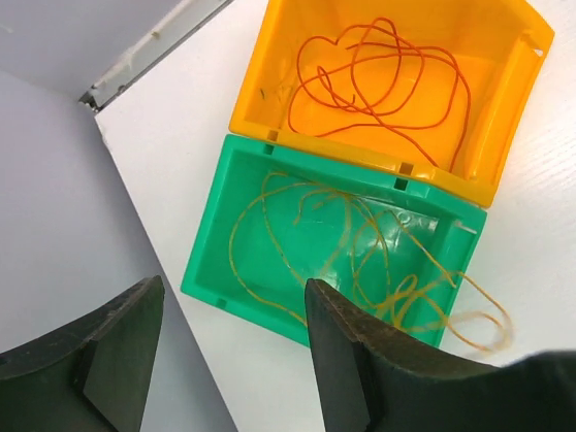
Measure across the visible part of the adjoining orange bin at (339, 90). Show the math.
Actual size ≈ 17.9 cm
Edges: (262, 27), (523, 105)
Size in pixels = sqrt((523 - 262)^2 + (105 - 27)^2) = 272 px
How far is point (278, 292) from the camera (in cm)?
34.5
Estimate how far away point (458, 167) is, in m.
0.275
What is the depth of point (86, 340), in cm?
8.7
